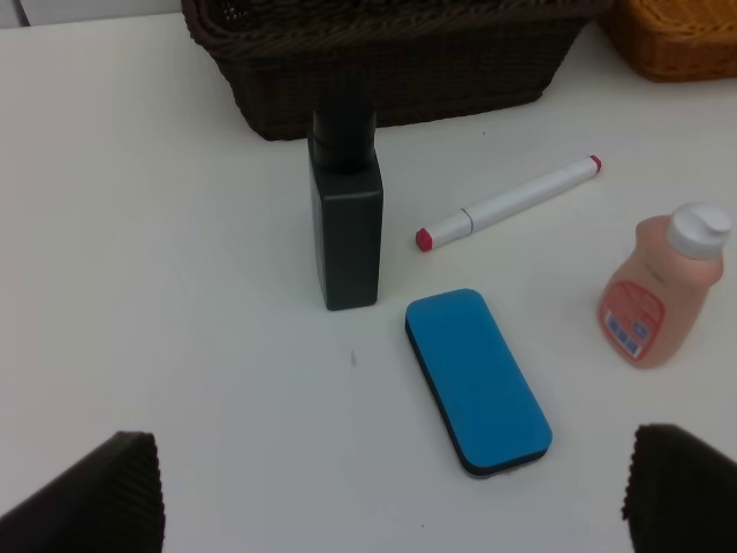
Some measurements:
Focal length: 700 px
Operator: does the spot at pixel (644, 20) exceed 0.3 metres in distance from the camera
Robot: yes
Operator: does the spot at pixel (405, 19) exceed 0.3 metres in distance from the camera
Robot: yes
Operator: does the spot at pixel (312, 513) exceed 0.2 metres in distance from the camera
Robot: yes
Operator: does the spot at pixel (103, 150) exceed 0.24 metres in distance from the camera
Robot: yes
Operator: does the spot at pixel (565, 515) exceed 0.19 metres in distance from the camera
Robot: yes
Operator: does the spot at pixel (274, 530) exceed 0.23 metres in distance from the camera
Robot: yes
